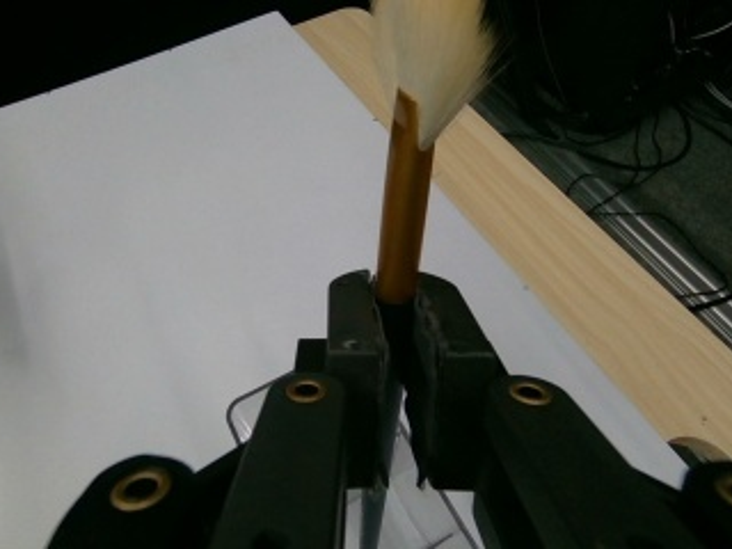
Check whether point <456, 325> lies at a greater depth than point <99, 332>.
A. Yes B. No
B
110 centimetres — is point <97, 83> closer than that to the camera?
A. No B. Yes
B
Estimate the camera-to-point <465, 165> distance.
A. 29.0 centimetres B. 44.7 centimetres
B
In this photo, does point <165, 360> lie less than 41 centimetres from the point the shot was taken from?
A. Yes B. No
A
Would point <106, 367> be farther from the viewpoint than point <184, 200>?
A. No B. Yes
A
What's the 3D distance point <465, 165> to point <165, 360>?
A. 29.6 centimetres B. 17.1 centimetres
A
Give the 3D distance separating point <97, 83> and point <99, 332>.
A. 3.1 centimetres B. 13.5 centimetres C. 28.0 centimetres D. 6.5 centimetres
C
